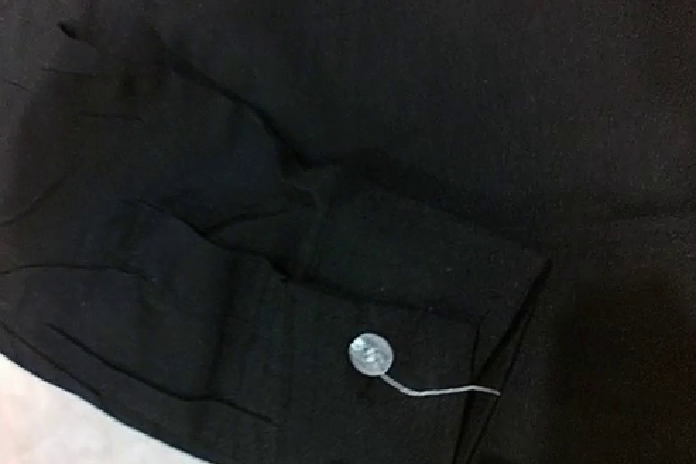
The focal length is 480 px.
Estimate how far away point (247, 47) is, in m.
0.167
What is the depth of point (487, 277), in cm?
11.8
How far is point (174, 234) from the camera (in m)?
0.171
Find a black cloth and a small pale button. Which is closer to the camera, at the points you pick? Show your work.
Black cloth: at (236, 147), depth ≈ 16.3 cm
Small pale button: at (372, 354), depth ≈ 13.3 cm
Comparison: 13.3 < 16.3
Answer: small pale button
